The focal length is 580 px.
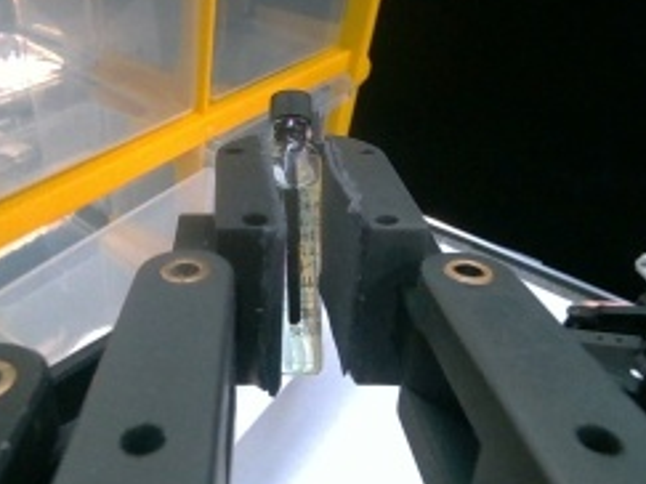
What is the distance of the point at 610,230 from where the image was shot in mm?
1090

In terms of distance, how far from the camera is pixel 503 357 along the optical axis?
6.7cm

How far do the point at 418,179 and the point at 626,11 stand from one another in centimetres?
43.9

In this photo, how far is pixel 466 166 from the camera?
1.136m

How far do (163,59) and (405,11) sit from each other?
0.920 metres

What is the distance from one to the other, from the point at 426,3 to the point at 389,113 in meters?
0.211

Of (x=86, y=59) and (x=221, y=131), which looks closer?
(x=86, y=59)

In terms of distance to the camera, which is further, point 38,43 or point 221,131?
point 221,131

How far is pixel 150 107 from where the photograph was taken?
0.691 ft

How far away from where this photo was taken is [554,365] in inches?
2.60

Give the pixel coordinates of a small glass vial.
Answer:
(296, 238)

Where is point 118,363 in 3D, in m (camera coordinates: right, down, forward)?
(-0.022, 0.013, 0.060)

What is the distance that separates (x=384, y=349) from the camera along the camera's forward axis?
9.2 cm

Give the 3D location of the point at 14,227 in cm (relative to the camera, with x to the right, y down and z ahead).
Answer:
(-9.8, -0.5, 17.3)

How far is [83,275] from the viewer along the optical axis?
209 millimetres

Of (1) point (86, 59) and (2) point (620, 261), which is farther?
(2) point (620, 261)

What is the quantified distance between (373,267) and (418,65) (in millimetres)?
1060

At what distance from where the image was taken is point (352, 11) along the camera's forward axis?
12.30 inches
